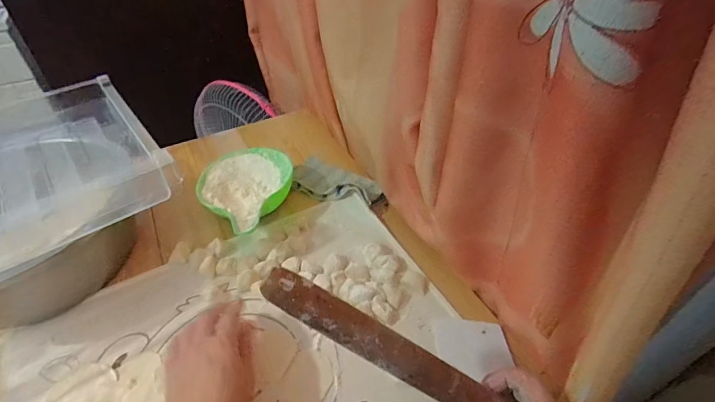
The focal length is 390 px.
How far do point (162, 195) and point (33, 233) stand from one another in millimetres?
142

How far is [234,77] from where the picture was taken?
1062 mm

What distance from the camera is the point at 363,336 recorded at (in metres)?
0.28

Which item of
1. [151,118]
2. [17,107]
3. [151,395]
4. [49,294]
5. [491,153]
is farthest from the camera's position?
[17,107]

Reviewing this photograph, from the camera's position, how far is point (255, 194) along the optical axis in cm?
62.1

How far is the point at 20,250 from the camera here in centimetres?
42.1

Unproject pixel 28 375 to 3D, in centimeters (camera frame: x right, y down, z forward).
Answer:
(-37.2, 19.7, 44.0)

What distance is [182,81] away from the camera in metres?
1.05

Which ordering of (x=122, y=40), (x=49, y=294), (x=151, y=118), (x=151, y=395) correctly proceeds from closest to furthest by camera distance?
(x=151, y=395)
(x=49, y=294)
(x=122, y=40)
(x=151, y=118)

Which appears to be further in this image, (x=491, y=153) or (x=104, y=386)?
(x=104, y=386)

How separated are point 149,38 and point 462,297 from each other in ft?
3.17

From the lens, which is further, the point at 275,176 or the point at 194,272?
the point at 275,176

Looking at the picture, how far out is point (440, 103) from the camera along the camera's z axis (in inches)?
13.37

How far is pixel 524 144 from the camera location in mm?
299

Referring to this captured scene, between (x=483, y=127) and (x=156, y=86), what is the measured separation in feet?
3.25

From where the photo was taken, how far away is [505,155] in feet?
1.06

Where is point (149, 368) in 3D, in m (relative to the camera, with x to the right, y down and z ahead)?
(-0.230, 0.185, 0.430)

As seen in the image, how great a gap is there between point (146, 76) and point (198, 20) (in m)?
0.20

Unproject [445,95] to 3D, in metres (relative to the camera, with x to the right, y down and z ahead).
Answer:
(0.075, -0.090, 0.331)

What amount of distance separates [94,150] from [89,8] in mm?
559

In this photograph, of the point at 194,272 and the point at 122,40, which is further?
the point at 122,40

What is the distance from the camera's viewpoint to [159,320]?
1.595 ft

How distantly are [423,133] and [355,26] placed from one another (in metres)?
0.22
